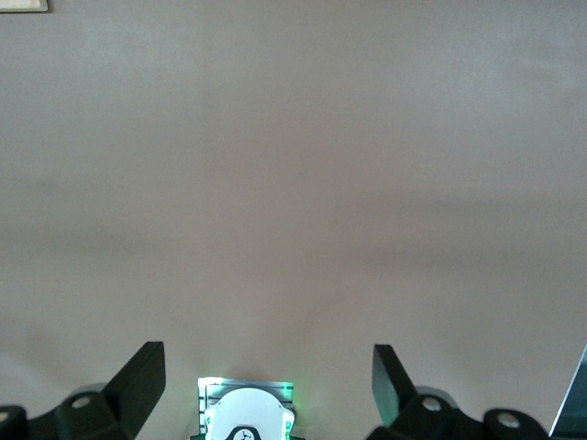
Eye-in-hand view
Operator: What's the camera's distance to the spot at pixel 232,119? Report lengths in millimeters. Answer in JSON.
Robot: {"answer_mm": 563}
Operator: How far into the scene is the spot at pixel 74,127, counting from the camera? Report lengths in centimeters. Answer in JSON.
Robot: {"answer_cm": 56.5}
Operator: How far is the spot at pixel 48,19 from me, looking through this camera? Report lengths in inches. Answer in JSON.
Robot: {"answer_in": 20.3}
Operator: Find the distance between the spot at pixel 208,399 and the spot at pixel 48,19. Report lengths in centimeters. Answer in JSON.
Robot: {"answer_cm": 73.2}
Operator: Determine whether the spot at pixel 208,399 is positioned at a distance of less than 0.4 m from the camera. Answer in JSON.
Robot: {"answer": false}
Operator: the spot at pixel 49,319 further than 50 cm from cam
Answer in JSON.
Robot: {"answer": true}
